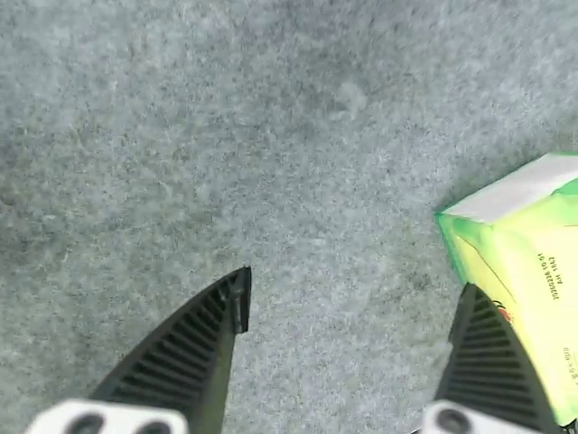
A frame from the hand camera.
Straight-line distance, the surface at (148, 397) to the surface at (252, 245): 174mm.
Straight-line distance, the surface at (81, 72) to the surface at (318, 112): 136mm.
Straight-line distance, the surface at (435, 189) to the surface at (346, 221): 65mm.
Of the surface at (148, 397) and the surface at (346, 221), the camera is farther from the surface at (346, 221).
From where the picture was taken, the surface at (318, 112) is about 253mm away.
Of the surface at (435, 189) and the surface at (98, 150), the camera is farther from the surface at (435, 189).
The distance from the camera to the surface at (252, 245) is 254mm.
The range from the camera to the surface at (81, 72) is 228mm.
